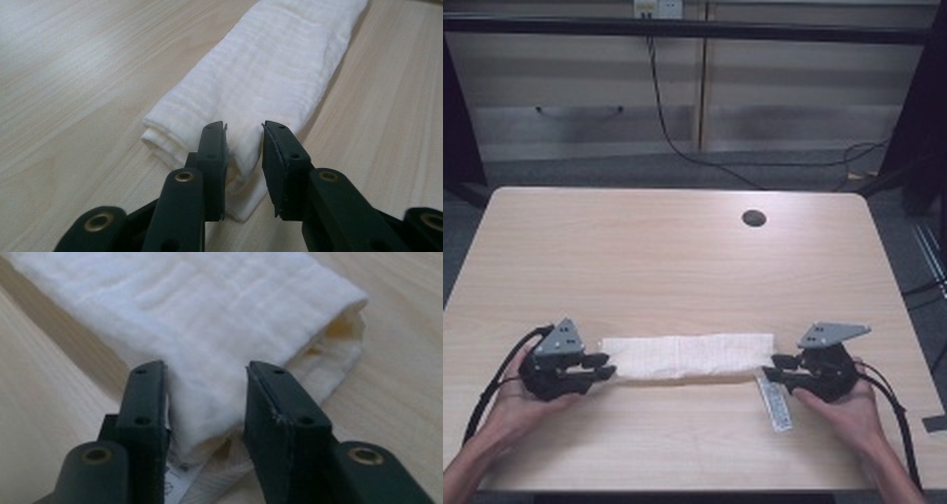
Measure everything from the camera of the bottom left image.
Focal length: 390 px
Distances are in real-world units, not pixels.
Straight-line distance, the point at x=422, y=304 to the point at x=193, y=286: 0.09 metres.
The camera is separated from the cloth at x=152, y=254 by 0.13 metres.
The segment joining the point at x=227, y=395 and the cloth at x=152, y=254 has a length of 0.06 metres.
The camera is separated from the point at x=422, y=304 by 0.15 metres.
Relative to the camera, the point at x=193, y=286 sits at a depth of 0.12 metres.
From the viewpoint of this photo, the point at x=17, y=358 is 0.14 metres away.
